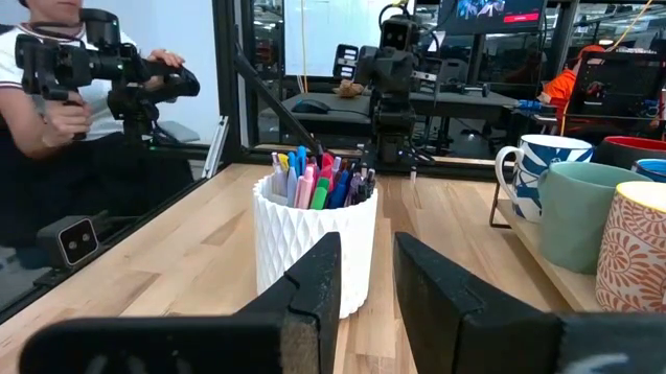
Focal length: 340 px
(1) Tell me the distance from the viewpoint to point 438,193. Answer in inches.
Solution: ~26.0 inches
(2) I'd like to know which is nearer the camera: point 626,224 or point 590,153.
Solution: point 626,224
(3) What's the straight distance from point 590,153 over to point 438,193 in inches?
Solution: ~11.0 inches
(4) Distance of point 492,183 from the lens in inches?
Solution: ~28.8 inches
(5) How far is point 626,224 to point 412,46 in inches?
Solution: ~16.3 inches
